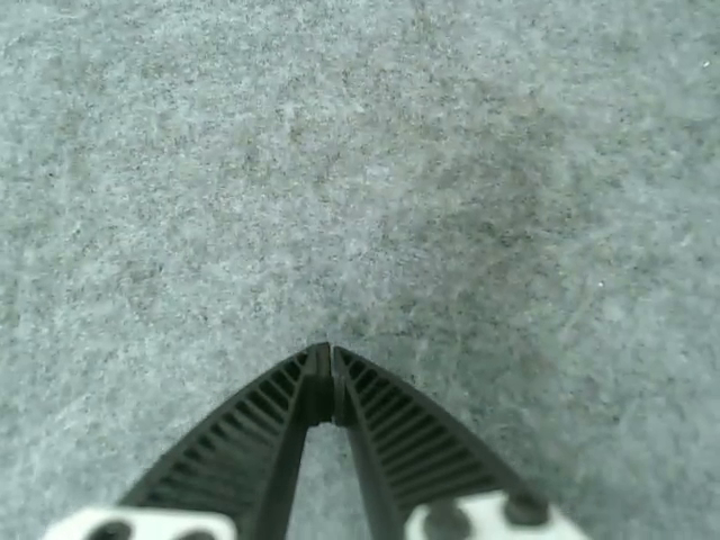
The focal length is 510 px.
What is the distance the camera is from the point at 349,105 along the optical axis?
18.1cm

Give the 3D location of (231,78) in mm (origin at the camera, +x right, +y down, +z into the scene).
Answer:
(-46, -70, 186)

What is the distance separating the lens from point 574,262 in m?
0.162

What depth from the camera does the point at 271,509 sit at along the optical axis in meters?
0.083

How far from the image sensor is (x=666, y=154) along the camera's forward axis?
0.172m

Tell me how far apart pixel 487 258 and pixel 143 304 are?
0.366ft

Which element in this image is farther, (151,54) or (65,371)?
(151,54)

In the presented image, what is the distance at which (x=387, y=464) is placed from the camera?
0.291ft

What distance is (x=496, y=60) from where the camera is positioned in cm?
18.5

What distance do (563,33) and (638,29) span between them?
2.8 cm

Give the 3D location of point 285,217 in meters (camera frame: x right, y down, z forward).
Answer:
(-0.024, -0.018, 0.170)

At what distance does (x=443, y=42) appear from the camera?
187 mm

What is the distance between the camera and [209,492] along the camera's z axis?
8.2cm

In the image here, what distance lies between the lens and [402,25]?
0.190 meters

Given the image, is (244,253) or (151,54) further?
(151,54)

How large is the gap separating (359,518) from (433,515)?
0.079 meters

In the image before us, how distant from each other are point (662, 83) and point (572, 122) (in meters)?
0.037

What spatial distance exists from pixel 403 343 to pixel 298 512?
0.186ft

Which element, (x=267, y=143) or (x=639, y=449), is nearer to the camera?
(x=639, y=449)

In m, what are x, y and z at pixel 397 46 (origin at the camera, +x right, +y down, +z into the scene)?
(0.015, -0.083, 0.188)

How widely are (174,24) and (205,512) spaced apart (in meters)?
0.181
